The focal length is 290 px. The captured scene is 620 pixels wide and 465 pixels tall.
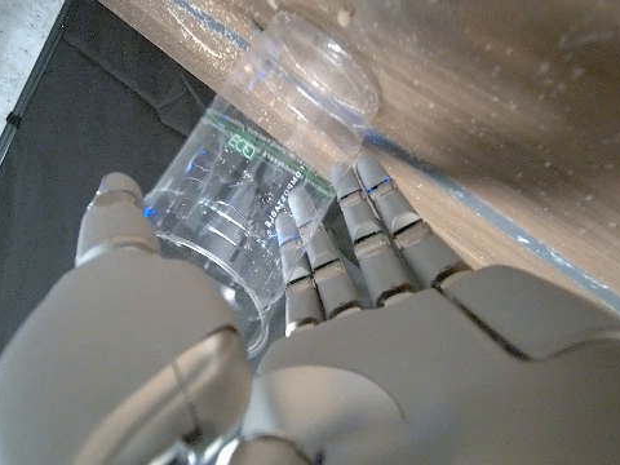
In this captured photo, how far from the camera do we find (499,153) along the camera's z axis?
0.104 metres

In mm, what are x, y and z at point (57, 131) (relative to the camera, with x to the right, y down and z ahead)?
(-575, -211, 639)

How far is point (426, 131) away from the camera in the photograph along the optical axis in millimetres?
125

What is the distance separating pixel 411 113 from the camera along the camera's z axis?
0.399 ft

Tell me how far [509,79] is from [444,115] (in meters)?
0.031

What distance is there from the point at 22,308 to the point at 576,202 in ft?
2.921

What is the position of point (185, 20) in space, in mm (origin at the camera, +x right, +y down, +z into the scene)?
(-104, -162, 239)

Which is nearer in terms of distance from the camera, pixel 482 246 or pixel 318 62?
pixel 318 62

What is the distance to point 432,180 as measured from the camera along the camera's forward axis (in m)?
0.166

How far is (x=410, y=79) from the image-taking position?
10.4 cm

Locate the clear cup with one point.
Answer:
(242,221)

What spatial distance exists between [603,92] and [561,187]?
41 millimetres

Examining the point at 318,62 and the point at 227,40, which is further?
the point at 227,40

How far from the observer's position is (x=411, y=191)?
208 millimetres

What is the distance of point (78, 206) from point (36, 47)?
40.6cm

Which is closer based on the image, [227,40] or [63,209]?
[227,40]

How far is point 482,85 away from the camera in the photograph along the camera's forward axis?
0.085 m

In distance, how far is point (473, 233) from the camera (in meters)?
0.190
